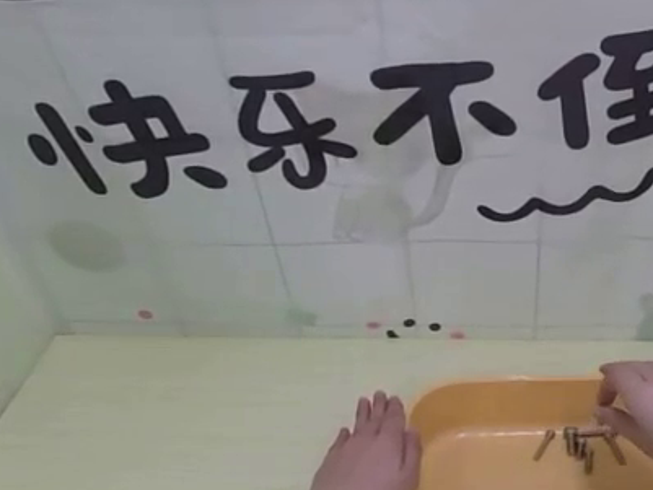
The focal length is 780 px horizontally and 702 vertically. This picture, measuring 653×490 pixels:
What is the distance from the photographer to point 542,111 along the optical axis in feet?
1.942

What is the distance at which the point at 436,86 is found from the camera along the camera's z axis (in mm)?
598

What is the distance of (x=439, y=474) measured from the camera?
62.8 cm

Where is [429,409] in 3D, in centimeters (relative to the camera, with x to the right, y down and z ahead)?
(8.8, 15.8, 66.5)

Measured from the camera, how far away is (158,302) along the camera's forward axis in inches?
32.47

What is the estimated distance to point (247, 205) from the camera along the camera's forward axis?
710mm

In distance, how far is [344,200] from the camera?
693mm

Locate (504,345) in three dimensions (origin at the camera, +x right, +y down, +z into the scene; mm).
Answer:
(178, 112, 766)

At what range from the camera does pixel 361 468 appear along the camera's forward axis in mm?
547

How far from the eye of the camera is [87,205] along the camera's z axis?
2.439 feet

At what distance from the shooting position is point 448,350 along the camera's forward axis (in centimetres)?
76.5

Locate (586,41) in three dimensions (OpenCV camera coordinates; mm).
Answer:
(186, -161, 547)
